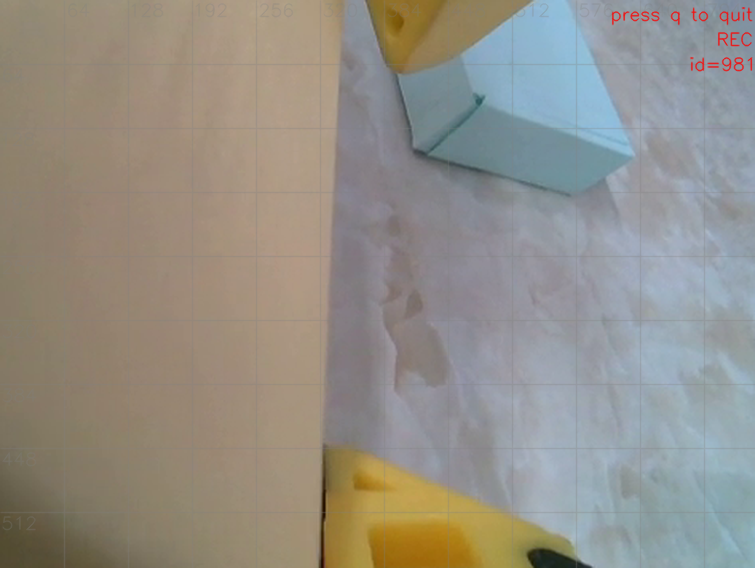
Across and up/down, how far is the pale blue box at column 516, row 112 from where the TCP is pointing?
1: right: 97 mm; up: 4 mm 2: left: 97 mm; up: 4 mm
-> 1
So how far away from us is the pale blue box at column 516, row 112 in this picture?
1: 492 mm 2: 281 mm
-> 2
